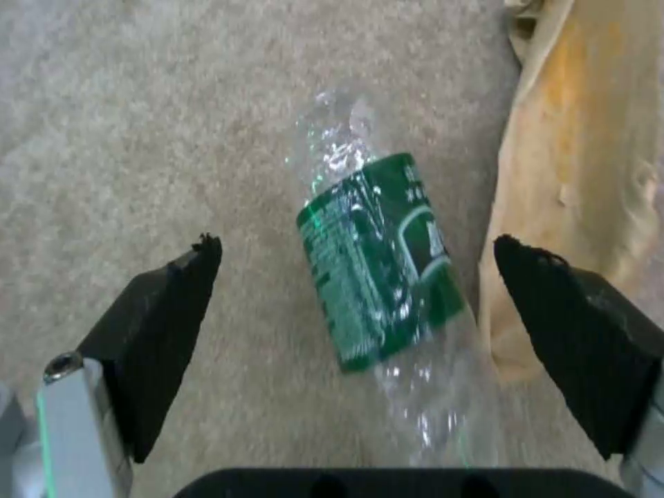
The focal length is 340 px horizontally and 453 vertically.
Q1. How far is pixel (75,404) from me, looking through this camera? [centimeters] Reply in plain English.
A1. Relative to the camera, pixel (75,404) sits at a depth of 6.0 centimeters.

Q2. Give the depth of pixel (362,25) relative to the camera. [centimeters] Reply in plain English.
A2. In this image, the depth of pixel (362,25) is roughly 22.1 centimeters.

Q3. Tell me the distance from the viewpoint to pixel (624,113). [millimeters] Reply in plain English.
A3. Relative to the camera, pixel (624,113) sits at a depth of 152 millimeters.

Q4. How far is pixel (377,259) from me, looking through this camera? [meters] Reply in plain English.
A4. In camera coordinates, pixel (377,259) has a depth of 0.136 meters.

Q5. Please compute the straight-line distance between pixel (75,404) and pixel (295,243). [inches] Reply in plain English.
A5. The vector from pixel (75,404) to pixel (295,243) has a length of 5.3 inches.

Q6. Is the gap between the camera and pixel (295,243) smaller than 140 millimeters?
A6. No

